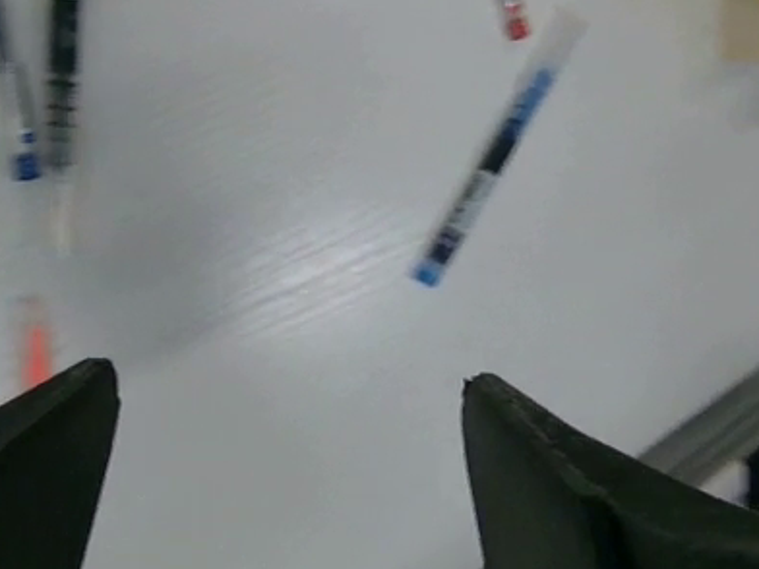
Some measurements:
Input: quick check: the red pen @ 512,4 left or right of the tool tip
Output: Right.
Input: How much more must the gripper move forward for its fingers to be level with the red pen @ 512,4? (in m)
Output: 0.224 metres.
